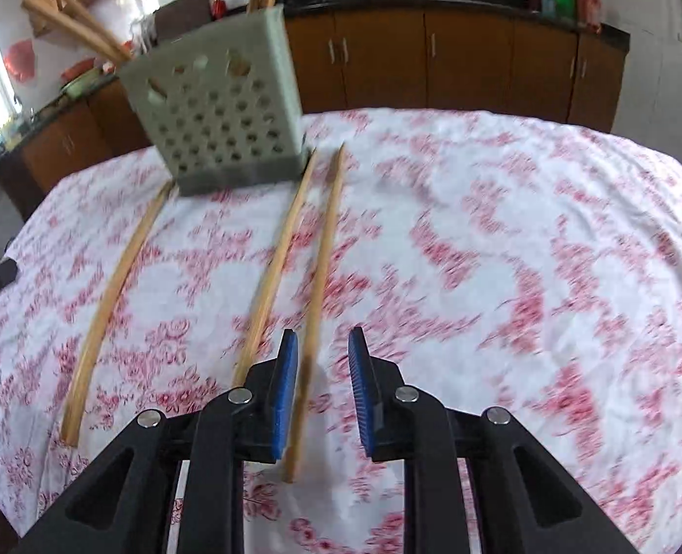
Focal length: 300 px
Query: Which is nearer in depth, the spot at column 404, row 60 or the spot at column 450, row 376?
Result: spot at column 450, row 376
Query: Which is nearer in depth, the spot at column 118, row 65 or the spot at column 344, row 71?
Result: spot at column 118, row 65
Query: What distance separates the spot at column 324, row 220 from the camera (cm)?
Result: 20.7
